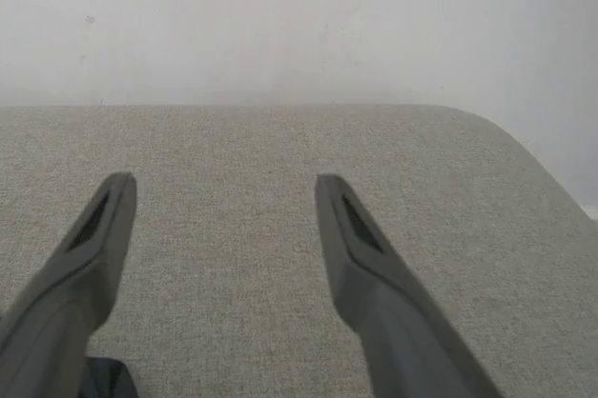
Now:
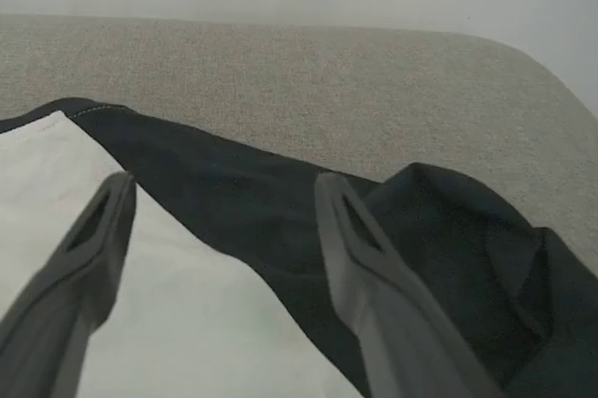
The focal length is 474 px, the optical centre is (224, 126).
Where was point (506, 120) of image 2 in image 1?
[470, 187]
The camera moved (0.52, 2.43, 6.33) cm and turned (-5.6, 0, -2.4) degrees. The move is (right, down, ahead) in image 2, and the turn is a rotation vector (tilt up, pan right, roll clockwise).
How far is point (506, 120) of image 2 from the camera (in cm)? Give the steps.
In image 1: (470, 187)
Lens distortion: small
Without the rotation = (470, 187) rotated by (5.6, 0, 2.4) degrees = (466, 150)
Shift in x = 466 - 506 = -40 px
Pixels from centre = 466 - 224 = 242 px
Depth = (focal length * move right - pixels from centre * move ahead) / shift = (474 * 0.52 - 242 * 6.33) / (-40) = (246.48 - 1531.86) / (-40) = -1285.38 / (-40) = 32.1 cm
